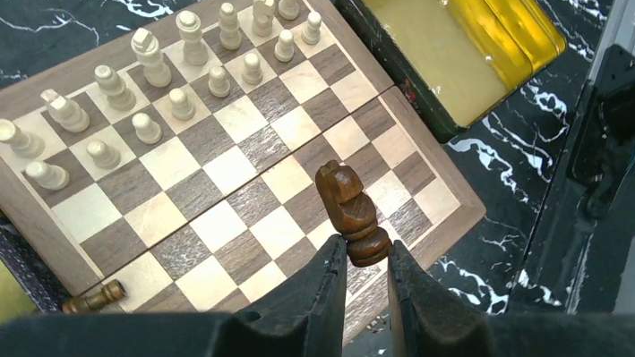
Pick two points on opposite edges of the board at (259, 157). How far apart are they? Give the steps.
True span ≈ 28.7 cm
Edge pixels: (41, 255), (400, 94)
Span in pixels = √((400 − 41)² + (255 − 94)²) = 393 px
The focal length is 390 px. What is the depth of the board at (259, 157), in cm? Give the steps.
Distance = focal length × true span / span in pixels = 390 × 28.7 / 393 = 28.5 cm
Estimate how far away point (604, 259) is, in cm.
41.6
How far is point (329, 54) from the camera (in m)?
0.332
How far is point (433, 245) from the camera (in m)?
0.331
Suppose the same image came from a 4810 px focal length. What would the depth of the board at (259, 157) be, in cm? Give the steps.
Distance = focal length × true span / span in pixels = 4810 × 28.7 / 393 = 351.3 cm
